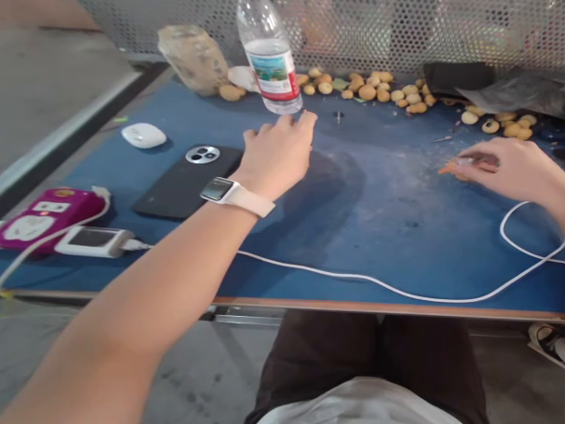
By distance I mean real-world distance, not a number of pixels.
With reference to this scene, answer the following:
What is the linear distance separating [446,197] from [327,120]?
273 mm

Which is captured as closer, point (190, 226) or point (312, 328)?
point (190, 226)

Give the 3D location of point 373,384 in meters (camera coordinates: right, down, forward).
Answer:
(0.135, 0.352, 0.422)

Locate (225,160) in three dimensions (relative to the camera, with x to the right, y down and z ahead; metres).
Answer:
(-0.075, -0.098, 0.465)

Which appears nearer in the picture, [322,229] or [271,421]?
[322,229]

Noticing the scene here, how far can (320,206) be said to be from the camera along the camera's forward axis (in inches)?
15.12

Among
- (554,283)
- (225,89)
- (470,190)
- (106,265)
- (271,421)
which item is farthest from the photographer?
(225,89)

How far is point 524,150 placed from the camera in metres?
0.268

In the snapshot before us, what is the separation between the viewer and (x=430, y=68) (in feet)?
1.603

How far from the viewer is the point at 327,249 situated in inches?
13.45

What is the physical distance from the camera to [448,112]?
0.466 metres

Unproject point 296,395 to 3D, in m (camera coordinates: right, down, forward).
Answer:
(0.024, 0.375, 0.459)

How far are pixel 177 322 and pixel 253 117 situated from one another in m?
0.425

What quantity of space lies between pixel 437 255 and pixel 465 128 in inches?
12.69

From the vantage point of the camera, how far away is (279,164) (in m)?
0.333

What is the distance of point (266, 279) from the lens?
33.9 cm

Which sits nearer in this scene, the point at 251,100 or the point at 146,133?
the point at 146,133

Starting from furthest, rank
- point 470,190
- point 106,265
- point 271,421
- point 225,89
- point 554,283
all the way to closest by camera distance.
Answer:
point 225,89
point 271,421
point 106,265
point 470,190
point 554,283

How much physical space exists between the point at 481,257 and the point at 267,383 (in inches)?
17.57

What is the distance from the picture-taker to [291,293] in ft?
1.059

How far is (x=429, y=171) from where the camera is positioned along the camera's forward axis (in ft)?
1.275

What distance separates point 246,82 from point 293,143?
30.9 centimetres

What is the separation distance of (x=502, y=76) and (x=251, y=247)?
56.8cm
